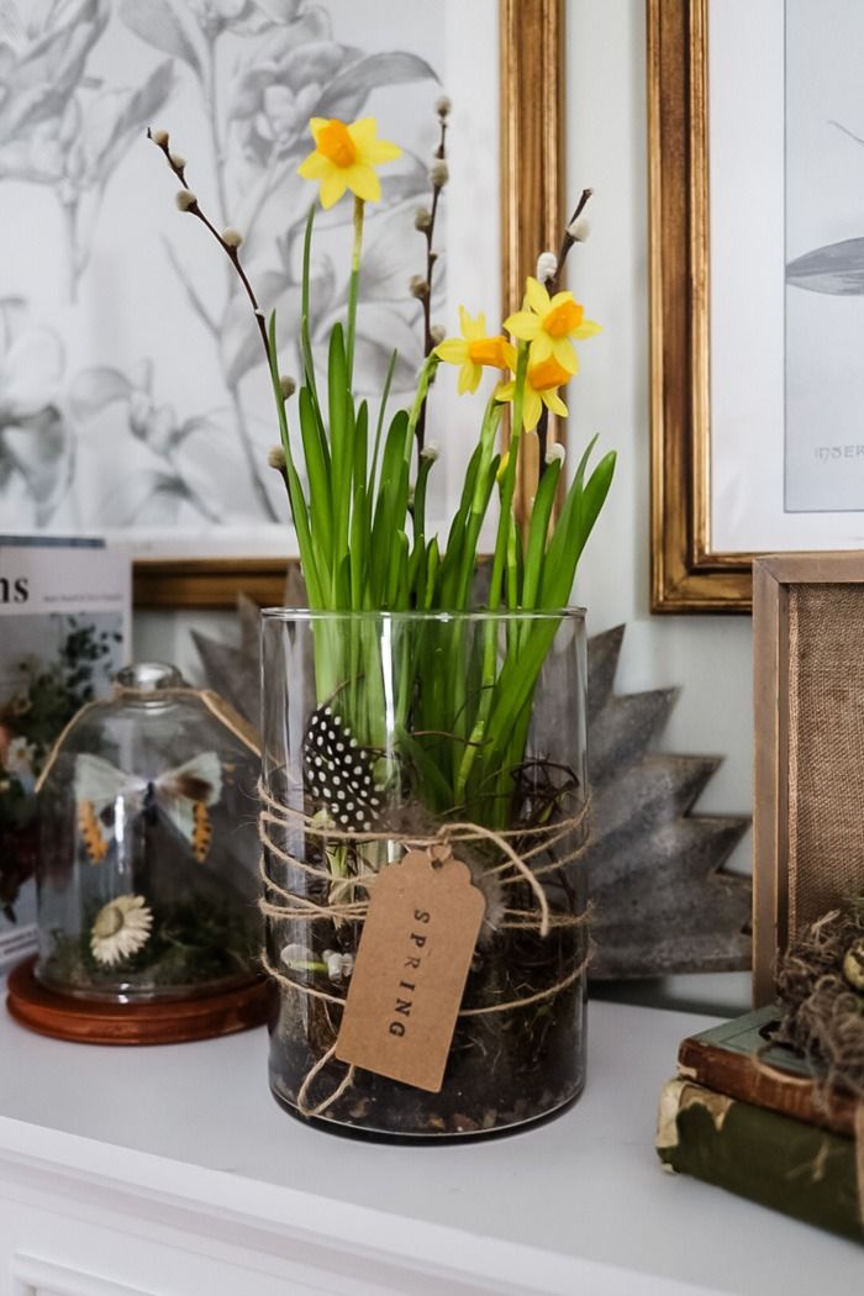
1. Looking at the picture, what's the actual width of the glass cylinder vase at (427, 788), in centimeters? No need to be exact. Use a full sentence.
To grasp the glass cylinder vase at (427, 788), the gripper must open about 12 cm.
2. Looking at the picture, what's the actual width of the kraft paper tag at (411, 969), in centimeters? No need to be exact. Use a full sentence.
To grasp the kraft paper tag at (411, 969), the gripper must open about 4 cm.
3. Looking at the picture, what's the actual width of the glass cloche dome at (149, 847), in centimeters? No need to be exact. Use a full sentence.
To grasp the glass cloche dome at (149, 847), the gripper must open about 10 cm.
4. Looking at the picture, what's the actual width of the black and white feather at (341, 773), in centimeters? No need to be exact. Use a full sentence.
To grasp the black and white feather at (341, 773), the gripper must open about 3 cm.
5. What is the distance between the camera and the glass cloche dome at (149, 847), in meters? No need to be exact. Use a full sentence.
From where the picture was taken, the glass cloche dome at (149, 847) is about 0.85 m away.
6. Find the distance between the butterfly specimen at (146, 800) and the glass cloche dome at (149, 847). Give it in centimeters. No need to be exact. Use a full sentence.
The distance of the butterfly specimen at (146, 800) from the glass cloche dome at (149, 847) is about 2 cm.
